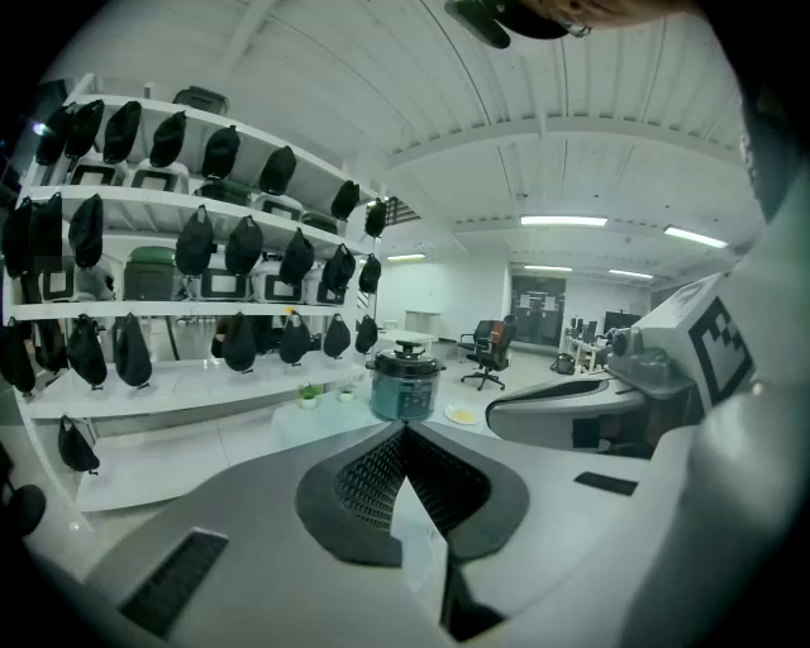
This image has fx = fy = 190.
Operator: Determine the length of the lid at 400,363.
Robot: 21.8cm
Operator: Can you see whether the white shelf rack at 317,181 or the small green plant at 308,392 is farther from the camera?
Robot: the white shelf rack
